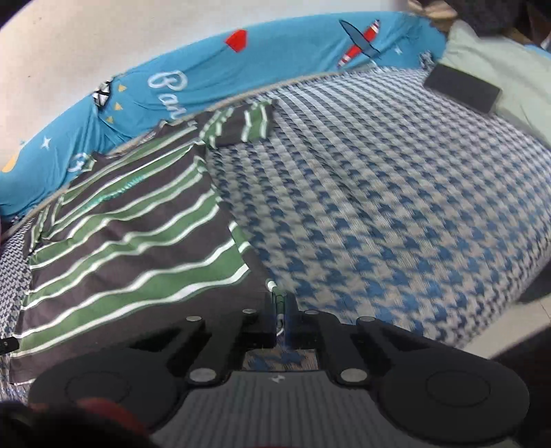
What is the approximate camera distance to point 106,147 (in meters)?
0.476

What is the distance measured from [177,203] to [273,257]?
16.0 cm

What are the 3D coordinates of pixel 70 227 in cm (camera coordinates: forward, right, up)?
(34.2, -36.3, 2.0)

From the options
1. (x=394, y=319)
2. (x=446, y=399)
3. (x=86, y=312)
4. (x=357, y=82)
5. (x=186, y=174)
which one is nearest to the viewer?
(x=446, y=399)

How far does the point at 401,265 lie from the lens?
0.192 m

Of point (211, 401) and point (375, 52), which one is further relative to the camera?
point (375, 52)

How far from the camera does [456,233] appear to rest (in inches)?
7.77

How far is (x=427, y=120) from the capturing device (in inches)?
12.44

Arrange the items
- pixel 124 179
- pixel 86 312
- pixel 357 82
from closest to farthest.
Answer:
pixel 86 312 < pixel 124 179 < pixel 357 82

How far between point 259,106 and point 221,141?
0.414ft

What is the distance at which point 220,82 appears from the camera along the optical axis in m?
0.478

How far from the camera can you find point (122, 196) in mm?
354

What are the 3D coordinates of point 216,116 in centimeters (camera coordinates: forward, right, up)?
(44.7, -11.7, 23.7)

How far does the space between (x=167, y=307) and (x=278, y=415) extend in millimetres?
190

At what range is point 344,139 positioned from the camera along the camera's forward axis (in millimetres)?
322

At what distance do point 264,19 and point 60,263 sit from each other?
0.693 m

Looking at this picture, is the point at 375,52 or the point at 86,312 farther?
the point at 375,52

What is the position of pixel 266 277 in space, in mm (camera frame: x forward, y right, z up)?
(206, -9, -31)

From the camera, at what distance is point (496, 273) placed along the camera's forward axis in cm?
17.1

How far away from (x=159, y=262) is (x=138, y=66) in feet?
1.637

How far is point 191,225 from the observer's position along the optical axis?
0.888 ft

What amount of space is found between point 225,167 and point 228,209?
0.090 meters
